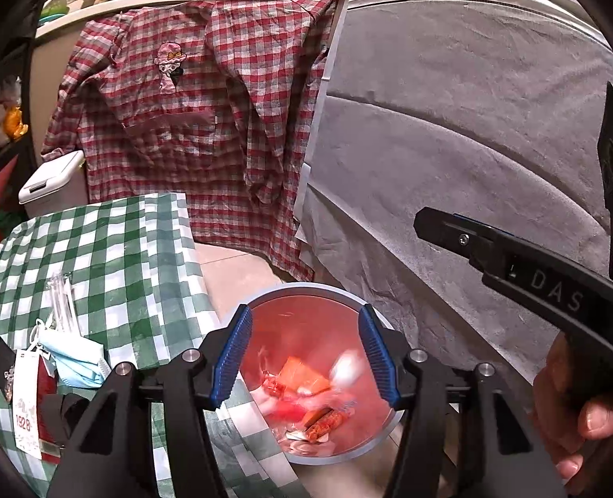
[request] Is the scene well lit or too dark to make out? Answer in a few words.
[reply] Well lit
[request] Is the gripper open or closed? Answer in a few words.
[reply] It is open
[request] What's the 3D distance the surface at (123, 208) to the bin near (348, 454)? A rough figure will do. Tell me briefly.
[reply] I get 502 millimetres.
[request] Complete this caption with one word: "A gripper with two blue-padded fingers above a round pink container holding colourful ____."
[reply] wrappers
